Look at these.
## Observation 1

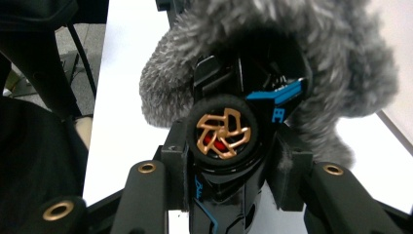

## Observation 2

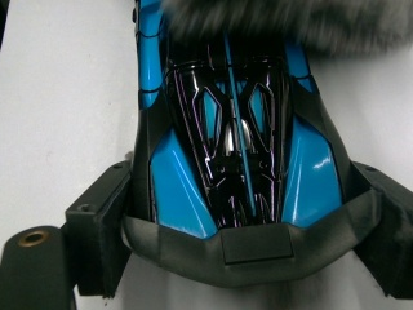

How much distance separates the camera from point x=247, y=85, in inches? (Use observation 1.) The camera sees point x=247, y=85 at a depth of 2.9 inches.
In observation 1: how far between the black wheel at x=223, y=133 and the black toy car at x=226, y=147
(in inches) Going straight from the black wheel at x=223, y=133 to the black toy car at x=226, y=147 covers 0.2 inches.
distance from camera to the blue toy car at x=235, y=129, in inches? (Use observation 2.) The distance from the camera to the blue toy car at x=235, y=129 is 3.0 inches.
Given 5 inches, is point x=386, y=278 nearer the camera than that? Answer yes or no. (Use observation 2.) Yes
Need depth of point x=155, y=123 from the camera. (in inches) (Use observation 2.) Looking through the camera, point x=155, y=123 is about 3.1 inches away.
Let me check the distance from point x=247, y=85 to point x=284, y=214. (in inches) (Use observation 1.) The segment joining point x=247, y=85 and point x=284, y=214 has a length of 5.5 inches.
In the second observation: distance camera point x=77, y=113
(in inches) From the lens, point x=77, y=113 is about 4.9 inches away.
